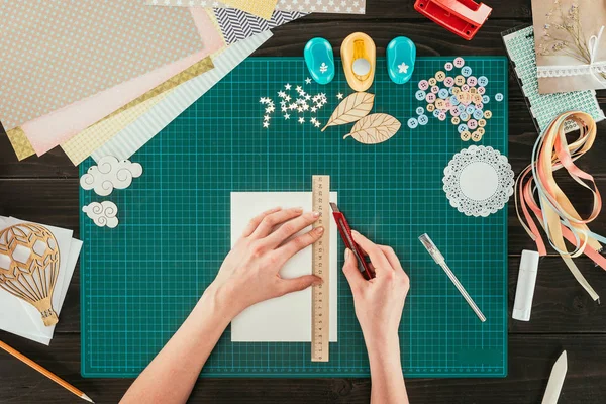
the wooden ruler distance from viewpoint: 80.4 centimetres
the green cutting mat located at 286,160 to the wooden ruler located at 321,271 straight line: 16.4 centimetres
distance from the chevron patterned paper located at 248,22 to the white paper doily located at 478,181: 38.6 centimetres
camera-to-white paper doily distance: 80.2 centimetres
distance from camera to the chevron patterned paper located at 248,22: 78.9 centimetres
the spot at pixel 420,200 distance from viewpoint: 80.8 centimetres
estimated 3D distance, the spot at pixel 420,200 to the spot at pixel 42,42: 56.5 centimetres
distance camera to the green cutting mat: 80.6 centimetres
